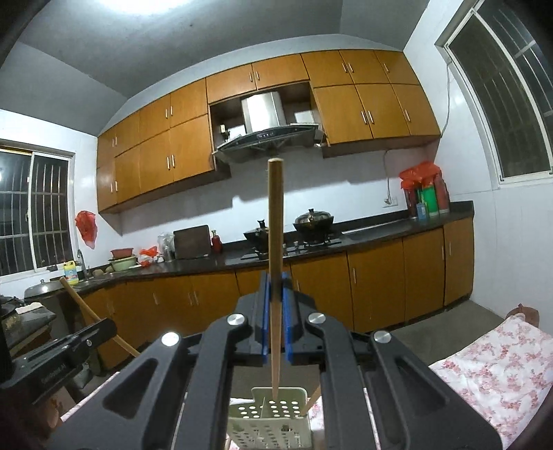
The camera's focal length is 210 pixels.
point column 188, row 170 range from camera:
1.7 m.
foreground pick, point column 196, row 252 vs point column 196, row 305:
Point column 196, row 305.
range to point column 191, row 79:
1.7 m.
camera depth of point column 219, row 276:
1.4 m.
